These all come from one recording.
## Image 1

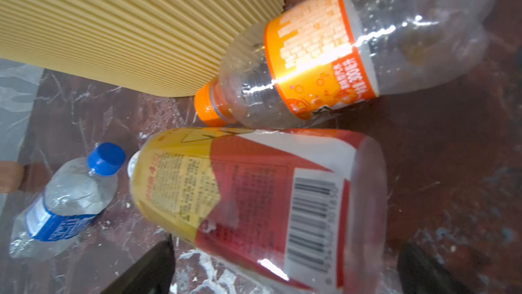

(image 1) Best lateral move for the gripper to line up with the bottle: left.
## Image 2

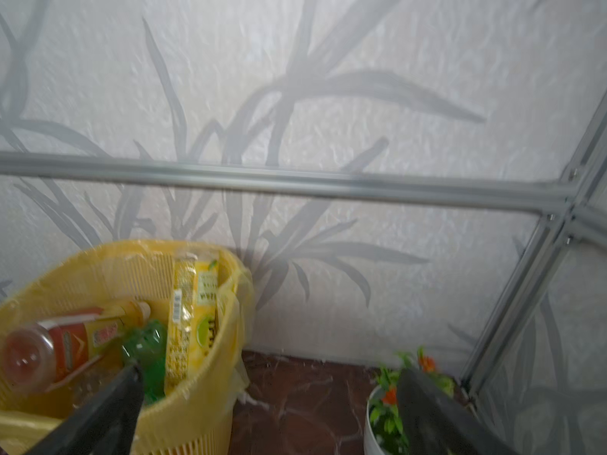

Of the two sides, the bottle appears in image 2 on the left.
